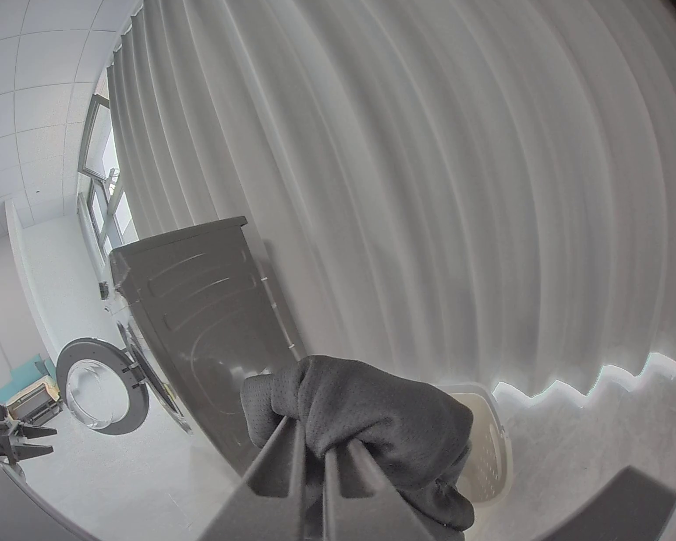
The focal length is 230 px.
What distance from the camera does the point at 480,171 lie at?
51.1 cm

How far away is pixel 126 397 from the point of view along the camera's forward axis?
23.14 inches

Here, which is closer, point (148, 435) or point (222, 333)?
point (222, 333)

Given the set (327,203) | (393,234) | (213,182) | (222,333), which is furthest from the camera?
(213,182)

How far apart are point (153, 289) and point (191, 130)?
30.70 inches

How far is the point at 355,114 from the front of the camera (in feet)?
1.772

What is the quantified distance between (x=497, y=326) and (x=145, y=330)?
2.959 ft

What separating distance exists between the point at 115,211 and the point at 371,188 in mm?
3318

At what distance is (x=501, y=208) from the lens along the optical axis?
21.05 inches

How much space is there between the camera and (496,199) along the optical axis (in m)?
0.530

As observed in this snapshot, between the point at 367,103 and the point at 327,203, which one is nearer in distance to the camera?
the point at 367,103

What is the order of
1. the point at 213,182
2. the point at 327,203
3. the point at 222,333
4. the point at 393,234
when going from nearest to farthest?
the point at 222,333
the point at 393,234
the point at 327,203
the point at 213,182

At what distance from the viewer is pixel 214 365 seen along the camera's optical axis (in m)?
0.491

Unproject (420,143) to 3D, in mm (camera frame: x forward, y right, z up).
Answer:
(555, 224, 338)

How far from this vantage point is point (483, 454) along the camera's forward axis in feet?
1.100

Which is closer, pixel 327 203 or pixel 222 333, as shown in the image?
pixel 222 333

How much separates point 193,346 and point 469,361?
79.7 cm

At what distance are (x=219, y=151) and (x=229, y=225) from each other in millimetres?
443

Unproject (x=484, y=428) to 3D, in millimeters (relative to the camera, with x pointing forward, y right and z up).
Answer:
(347, 298, -299)

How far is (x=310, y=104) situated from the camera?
2.156ft

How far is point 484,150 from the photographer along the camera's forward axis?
50.5cm

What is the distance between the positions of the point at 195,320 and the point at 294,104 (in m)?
0.713

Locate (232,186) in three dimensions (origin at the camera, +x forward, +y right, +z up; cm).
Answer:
(84.0, -41.9, 34.9)
